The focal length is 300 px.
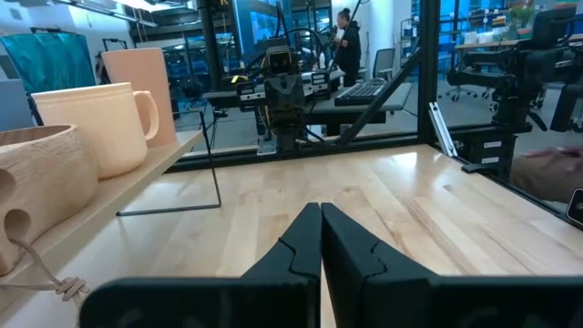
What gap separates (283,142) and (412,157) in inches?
12.40

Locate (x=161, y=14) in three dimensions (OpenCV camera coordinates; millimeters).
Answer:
(-2115, -2444, 4674)

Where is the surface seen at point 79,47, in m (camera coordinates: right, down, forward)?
(-0.286, -0.159, 0.389)

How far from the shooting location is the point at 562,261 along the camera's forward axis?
326 millimetres

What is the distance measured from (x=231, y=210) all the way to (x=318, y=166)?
248mm

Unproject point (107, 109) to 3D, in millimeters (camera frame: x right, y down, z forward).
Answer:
(-179, -55, 281)

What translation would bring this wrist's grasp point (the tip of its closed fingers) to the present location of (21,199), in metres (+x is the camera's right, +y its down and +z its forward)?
(-0.180, 0.001, 0.072)

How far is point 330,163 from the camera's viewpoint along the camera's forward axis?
2.303ft

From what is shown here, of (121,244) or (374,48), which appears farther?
(374,48)

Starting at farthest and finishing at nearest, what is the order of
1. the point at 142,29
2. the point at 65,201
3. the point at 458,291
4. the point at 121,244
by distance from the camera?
the point at 142,29 > the point at 121,244 > the point at 65,201 > the point at 458,291

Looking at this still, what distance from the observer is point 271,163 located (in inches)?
29.41

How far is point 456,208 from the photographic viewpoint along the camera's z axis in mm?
455

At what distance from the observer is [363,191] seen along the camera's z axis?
1.781 feet

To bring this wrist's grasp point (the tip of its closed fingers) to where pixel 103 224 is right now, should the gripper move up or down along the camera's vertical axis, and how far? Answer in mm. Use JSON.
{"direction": "down", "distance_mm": 27}

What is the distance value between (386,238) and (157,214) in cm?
40.4

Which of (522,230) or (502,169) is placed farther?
(502,169)

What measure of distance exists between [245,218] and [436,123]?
0.52 meters

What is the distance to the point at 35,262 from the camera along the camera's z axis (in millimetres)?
172

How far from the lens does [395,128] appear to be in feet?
3.04

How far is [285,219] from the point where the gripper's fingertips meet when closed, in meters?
0.38

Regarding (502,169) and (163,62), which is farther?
(502,169)

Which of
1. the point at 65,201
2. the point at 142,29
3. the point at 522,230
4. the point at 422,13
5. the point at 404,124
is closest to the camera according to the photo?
the point at 65,201

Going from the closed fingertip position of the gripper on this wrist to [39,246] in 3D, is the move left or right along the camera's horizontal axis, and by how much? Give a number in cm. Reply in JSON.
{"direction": "left", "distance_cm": 17.1}

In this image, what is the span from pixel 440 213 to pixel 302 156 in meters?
0.39

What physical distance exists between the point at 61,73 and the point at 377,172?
1.806 ft

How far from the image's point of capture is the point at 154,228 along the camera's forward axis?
49.5 cm

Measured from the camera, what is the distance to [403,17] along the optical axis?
4145mm
